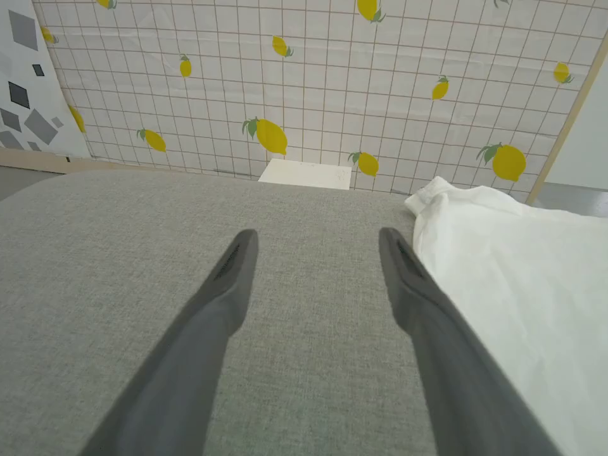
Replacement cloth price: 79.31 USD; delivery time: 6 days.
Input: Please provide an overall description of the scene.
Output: Two dark gripper fingers extend over a grey, fabric-like surface, with a white cloth lying on the right side. At the back stands a pale panel with a grid of lines and a fruit print, and a flat white object rests in front of it. A section with grey diamond shapes is visible at the far left.
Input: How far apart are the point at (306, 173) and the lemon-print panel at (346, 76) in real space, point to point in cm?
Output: 24.8 centimetres.
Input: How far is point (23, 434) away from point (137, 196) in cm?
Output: 21.3 centimetres.
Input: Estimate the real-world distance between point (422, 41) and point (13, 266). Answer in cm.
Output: 74.3 centimetres.
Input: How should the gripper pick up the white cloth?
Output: It should pinch the raised, bunched fold at the cloth's upper left corner and lift gently.
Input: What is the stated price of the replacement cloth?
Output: 79.31 USD
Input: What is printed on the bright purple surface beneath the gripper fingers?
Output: The surface is grey and appears plain.
